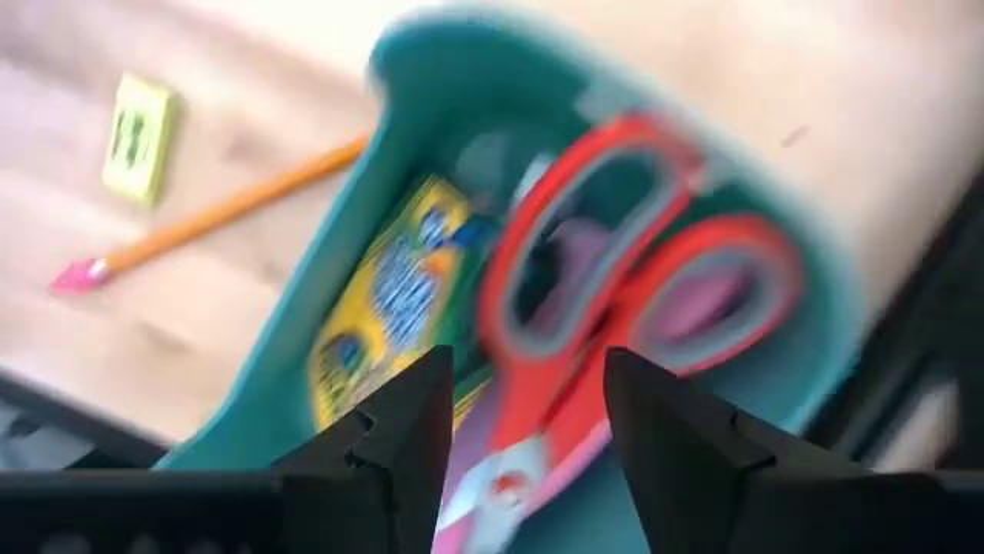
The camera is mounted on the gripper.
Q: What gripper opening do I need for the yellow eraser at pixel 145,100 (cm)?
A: About 2.5 centimeters
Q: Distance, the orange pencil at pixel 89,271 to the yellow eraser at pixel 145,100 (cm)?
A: About 8.5 centimeters
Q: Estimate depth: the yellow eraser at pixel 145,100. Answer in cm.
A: About 20.6 centimeters
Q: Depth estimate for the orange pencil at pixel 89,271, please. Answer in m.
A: About 0.228 meters
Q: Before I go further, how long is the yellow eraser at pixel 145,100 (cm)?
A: About 4.9 centimeters
